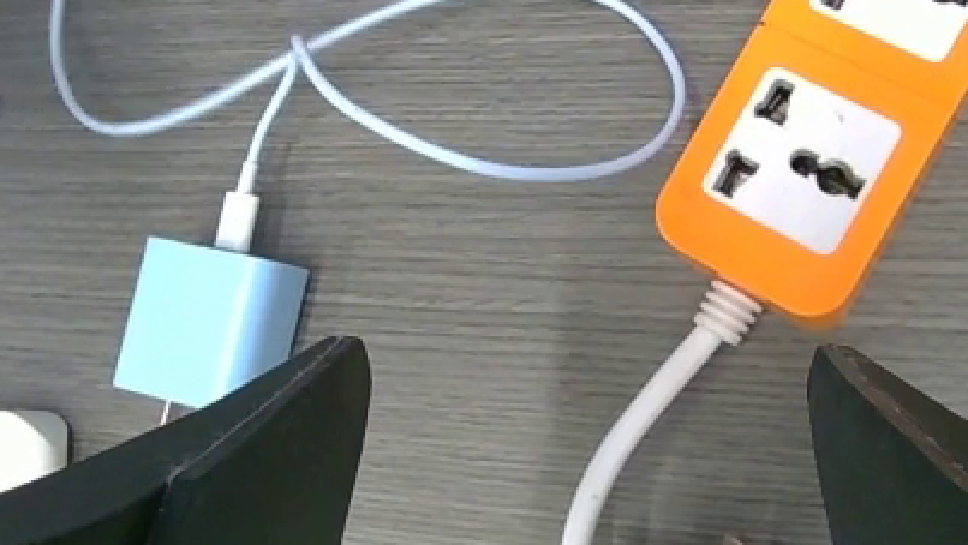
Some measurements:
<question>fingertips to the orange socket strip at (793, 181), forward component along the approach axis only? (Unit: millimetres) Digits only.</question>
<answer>66</answer>
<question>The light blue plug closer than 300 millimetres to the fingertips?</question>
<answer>yes</answer>
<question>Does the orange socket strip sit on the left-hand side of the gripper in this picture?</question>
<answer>no</answer>
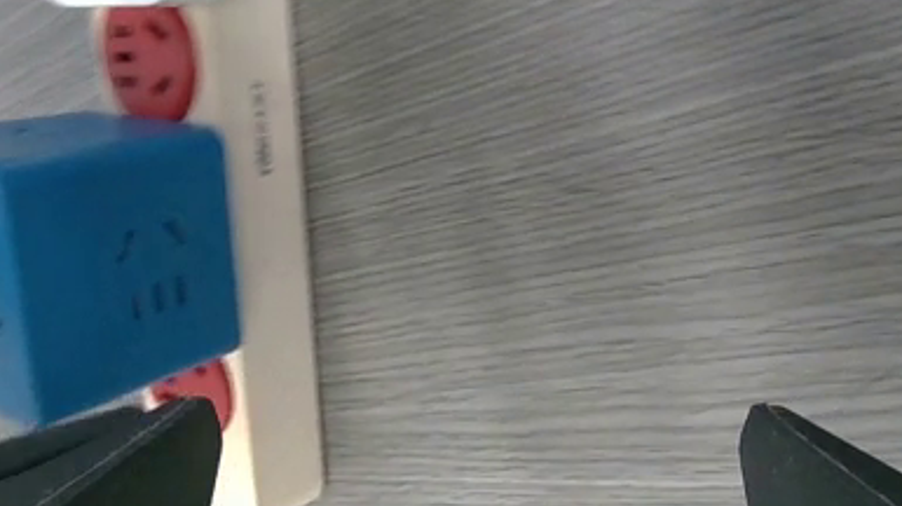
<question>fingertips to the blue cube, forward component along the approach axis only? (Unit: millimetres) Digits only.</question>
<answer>51</answer>
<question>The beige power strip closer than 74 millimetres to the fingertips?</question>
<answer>no</answer>
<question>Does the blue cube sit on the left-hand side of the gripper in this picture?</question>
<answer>yes</answer>
